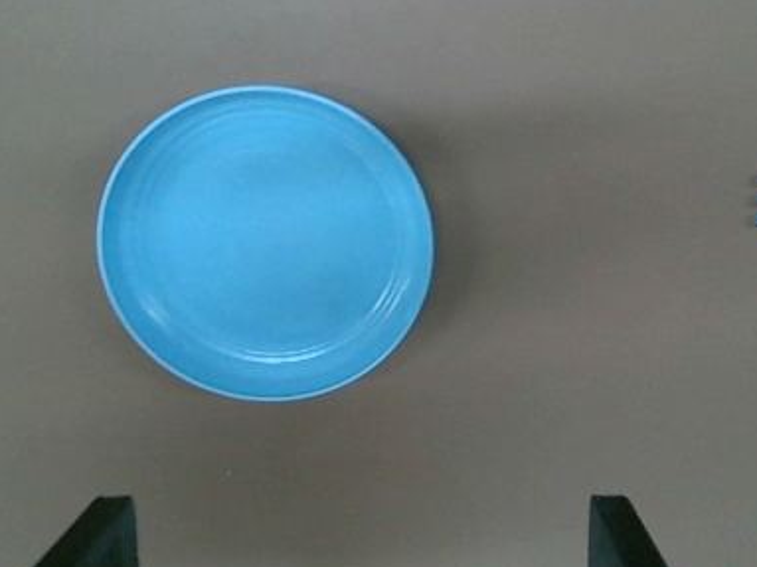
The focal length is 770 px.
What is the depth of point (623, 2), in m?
0.45
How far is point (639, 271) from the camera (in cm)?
50.2
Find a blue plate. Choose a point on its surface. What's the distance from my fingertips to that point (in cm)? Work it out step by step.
Where the fingertips would meet: pixel (365, 513), depth ≈ 16.4 cm
Blue plate: pixel (269, 234), depth ≈ 47.2 cm
Ahead = object depth - fingertip depth = 47.2 - 16.4 = 30.8 cm
Right of the fingertips ≈ -7.8 cm
Down from the fingertips ≈ -5.6 cm
Total distance = sqrt(ahead^2 + right^2 + down^2) = sqrt(30.8^2 + (-7.8)^2 + (-5.6)^2) = 32.3 cm
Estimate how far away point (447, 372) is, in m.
0.51
